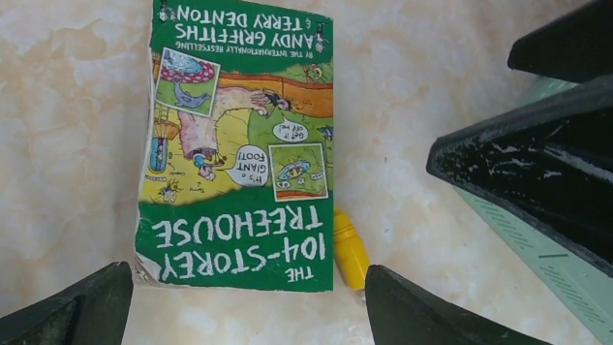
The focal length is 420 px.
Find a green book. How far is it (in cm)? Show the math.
Position in the image: (233, 232)
Opposite edges: (148, 136), (333, 145)
Size in pixels = √((333 - 148)² + (145 - 136)²) = 185 px
True size ≈ 12.4 cm
Distance from the camera = focal length × true size / size in pixels = 420 × 12.4 / 185 = 28.2 cm
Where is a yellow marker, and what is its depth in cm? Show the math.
Position in the image: (351, 250)
Opposite edges: (335, 208), (362, 289)
Size in pixels = √((362 - 335)² + (289 - 208)²) = 85 px
True size ≈ 5.9 cm
Distance from the camera = focal length × true size / size in pixels = 420 × 5.9 / 85 = 29.2 cm
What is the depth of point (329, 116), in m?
0.292
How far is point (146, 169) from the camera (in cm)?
25.1
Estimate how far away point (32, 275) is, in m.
0.267
